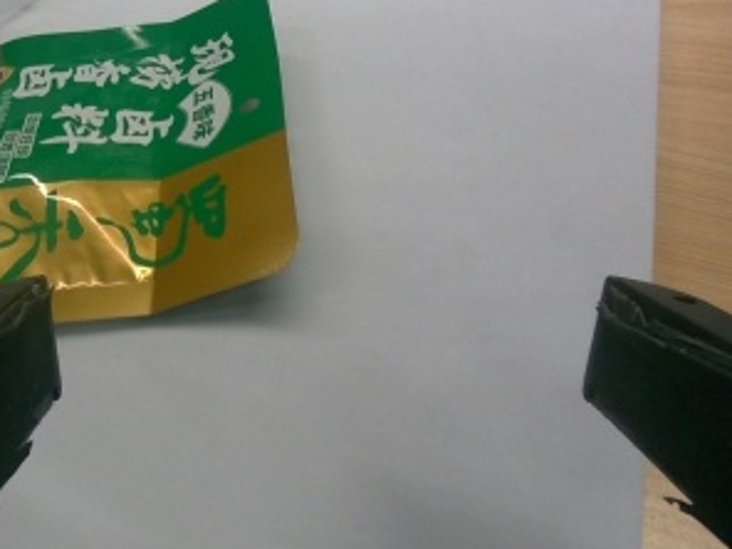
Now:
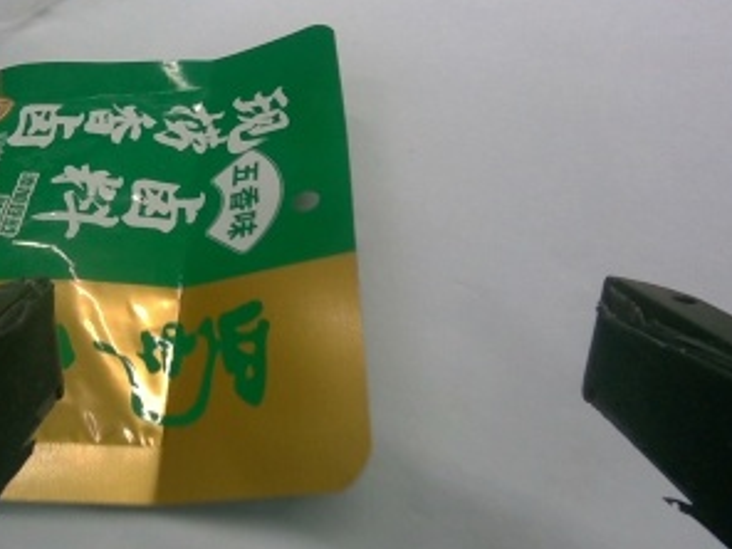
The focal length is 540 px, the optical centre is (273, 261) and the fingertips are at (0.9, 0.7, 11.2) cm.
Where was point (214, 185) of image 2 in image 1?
[180, 108]
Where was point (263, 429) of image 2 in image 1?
[225, 248]
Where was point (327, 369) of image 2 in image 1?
[268, 204]
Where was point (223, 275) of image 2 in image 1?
[191, 164]
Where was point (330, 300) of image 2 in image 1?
[268, 161]
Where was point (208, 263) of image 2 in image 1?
[179, 159]
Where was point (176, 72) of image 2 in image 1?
[142, 35]
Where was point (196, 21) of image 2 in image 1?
[155, 1]
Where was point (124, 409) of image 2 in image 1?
[123, 259]
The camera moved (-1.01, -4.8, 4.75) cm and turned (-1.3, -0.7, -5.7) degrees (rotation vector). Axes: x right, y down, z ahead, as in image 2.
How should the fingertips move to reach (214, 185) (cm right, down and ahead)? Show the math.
In image 1: (180, 108)
Lens distortion: small
With the camera's turn undone = (180, 108) rotated by (1.3, 0.7, 5.7) degrees = (202, 87)
Shift in y = 87 - 185 = -98 px
Pixels from centre = 87 - 261 = -174 px
Depth = (focal length * move down - pixels from centre * move ahead) / shift = (540 * (-4.8) - (-174) * 4.75) / (-98) = (-2592 - (-826.5)) / (-98) = -1765.5 / (-98) = 18.0 cm
Right of the camera = (x - centre x) * depth / focal length = (214 - 273) * 18.0 / 540 = -2.0 cm
Down from the camera = (y - centre y) * depth / focal length = (185 - 261) * 18.0 / 540 = -2.5 cm
From the fingertips = (right, down, depth) - fingertips = (-2.0, -2.5, 18.0) - (0.9, 0.7, 11.2) = (-2.9, -3.2, 6.8) cm
Is that point where the fingertips would close? no
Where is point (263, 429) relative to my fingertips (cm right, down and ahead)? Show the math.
In image 1: (225, 248)
Lens distortion: small
With the camera's turn undone = (225, 248) rotated by (1.3, 0.7, 5.7) degrees = (234, 231)
Shift in y = 231 - 429 = -198 px
Pixels from centre = 231 - 261 = -30 px
Depth = (focal length * move down - pixels from centre * move ahead) / shift = (540 * (-4.8) - (-30) * 4.75) / (-198) = (-2592 - (-142.5)) / (-198) = -2449.5 / (-198) = 12.4 cm
Right of the camera = (x - centre x) * depth / focal length = (263 - 273) * 12.4 / 540 = -0.2 cm
Down from the camera = (y - centre y) * depth / focal length = (429 - 261) * 12.4 / 540 = 3.9 cm
From the fingertips = (right, down, depth) - fingertips = (-0.2, 3.9, 12.4) - (0.9, 0.7, 11.2) = (-1.1, 3.2, 1.2) cm
Is that point where the fingertips would close? no
